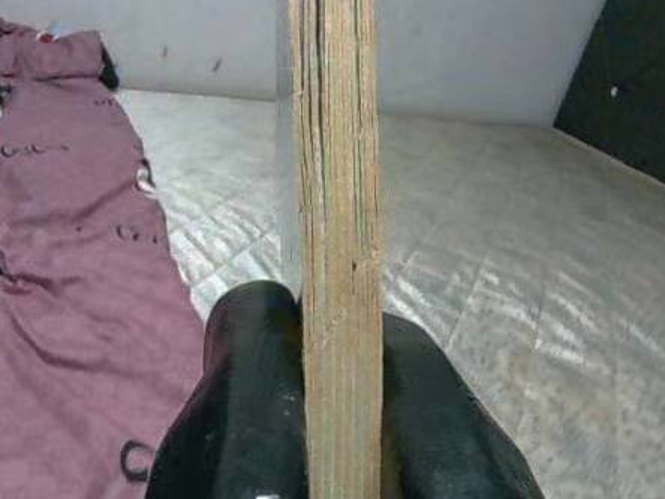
> which one is more distant the point at (656, 307) or the point at (131, 492)
The point at (656, 307)
> Determine the distance from the point at (119, 44) to the point at (0, 348).
936 mm
> Which of the point at (24, 481) and the point at (462, 331) is at the greater distance from the camera?
The point at (462, 331)
> Say whether the point at (0, 348) is located less than 300 mm from the camera that shot this. True or false?
False
> the camera and the point at (119, 44) more than 2600 mm apart? True or false?
False
> Depth estimate for the point at (27, 274), please.
586 mm
> Taking depth into account, what's the distance between the point at (656, 307) and the point at (27, 274)?
872 mm
